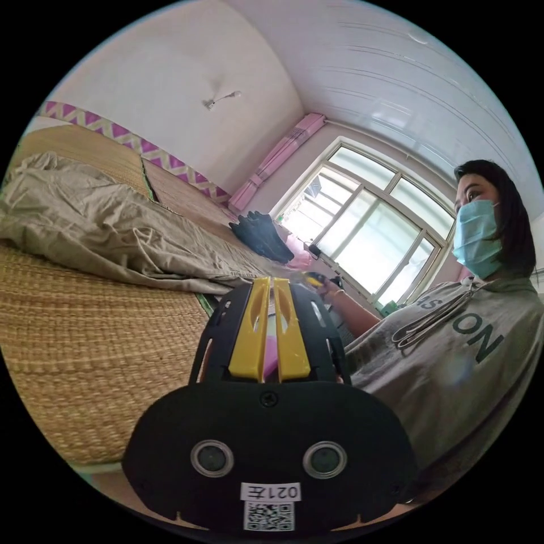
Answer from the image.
quick check: pixel (384, 187) or pixel (291, 147) closer to cam?

Pixel (384, 187)

What's the z-distance of pixel (318, 224) from the camera? Use feet.

9.4 feet

How far does the camera sit from pixel (358, 290)? Use feet.

7.9 feet

